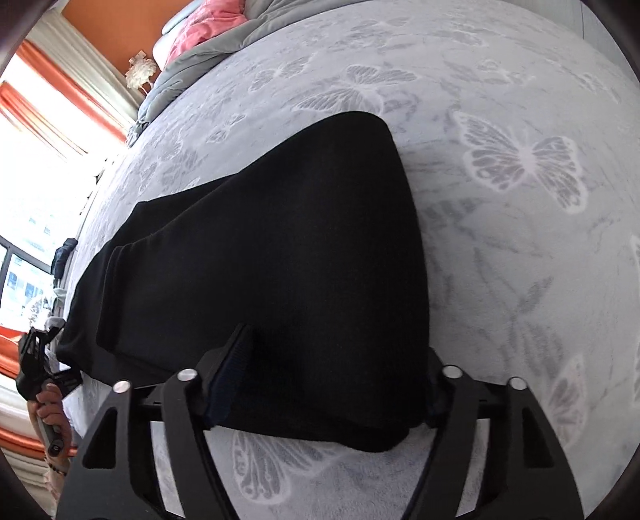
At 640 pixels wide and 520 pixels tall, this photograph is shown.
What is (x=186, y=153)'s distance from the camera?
324 millimetres

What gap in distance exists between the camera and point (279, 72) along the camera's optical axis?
0.327 meters

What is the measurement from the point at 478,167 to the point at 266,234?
0.475 ft

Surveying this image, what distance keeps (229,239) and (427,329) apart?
0.443 feet

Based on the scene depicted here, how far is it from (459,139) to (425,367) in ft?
0.504

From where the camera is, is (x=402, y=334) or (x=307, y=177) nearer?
(x=402, y=334)

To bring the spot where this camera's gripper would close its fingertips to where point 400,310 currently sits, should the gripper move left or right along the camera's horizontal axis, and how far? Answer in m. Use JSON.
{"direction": "right", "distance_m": 0.034}

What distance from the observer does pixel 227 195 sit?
0.580ft

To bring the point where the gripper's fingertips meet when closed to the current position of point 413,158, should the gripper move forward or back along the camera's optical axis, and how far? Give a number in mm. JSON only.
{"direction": "forward", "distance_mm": 21}

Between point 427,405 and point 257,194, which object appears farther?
point 257,194

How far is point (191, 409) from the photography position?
0.059 meters

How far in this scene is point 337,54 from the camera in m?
0.282

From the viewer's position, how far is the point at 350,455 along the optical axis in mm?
95

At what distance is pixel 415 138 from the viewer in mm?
157

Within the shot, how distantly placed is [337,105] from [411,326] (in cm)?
21.5

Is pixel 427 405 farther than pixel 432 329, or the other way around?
pixel 432 329

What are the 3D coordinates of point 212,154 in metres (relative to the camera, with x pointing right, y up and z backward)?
(-0.136, 0.134, -0.274)

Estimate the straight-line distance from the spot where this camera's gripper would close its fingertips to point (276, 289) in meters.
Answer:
0.032

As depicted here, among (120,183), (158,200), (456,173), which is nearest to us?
(456,173)

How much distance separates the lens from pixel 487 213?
11.6 centimetres

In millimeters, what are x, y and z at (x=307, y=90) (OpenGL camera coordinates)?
(-14, 208, -251)

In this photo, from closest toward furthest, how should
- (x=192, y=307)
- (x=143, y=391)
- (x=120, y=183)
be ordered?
(x=143, y=391) → (x=192, y=307) → (x=120, y=183)

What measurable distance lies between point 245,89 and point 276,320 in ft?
1.386

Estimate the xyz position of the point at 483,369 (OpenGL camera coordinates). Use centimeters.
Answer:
(7.8, -5.2, -8.8)

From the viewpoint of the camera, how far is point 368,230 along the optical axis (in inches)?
4.46

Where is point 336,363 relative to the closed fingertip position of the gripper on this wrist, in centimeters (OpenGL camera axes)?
(0.7, -1.0, 2.6)

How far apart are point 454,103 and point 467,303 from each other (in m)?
0.170
